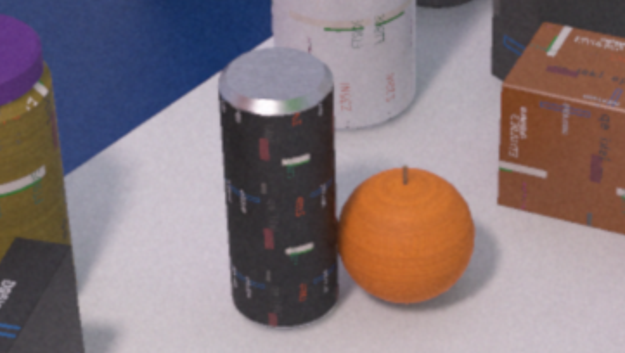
Q1. closer to camera: point (x=451, y=37) or point (x=38, y=213)?
A1. Point (x=38, y=213)

Q2. I'd like the distance from the camera to point (x=402, y=11).
A2. Around 1129 millimeters

Q3. The can near (x=279, y=186) or point (x=380, y=113), farther from camera?
A3. Point (x=380, y=113)

Q4. Figure out whether point (x=96, y=192) or point (x=302, y=120) is nearer the camera.
A4. Point (x=302, y=120)

Q5. Determine whether point (x=101, y=289) is located at a distance greater than 520 millimeters from the camera. Answer yes or no.
A5. Yes

